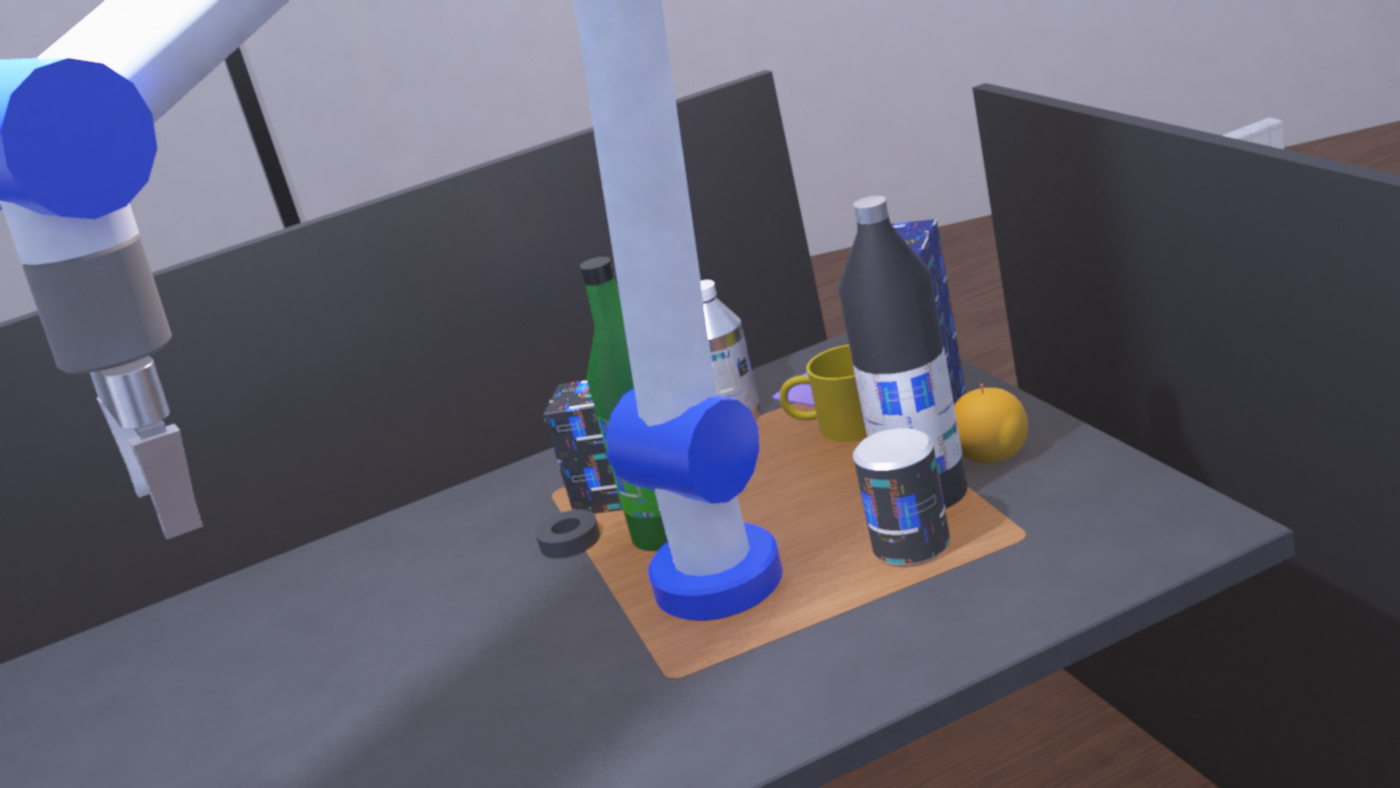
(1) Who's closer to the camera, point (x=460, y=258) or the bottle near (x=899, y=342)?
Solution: the bottle near (x=899, y=342)
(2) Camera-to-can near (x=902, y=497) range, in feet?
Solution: 4.5 ft
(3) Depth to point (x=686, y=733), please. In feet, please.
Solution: 4.2 ft
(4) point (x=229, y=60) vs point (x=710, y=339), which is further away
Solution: point (x=229, y=60)
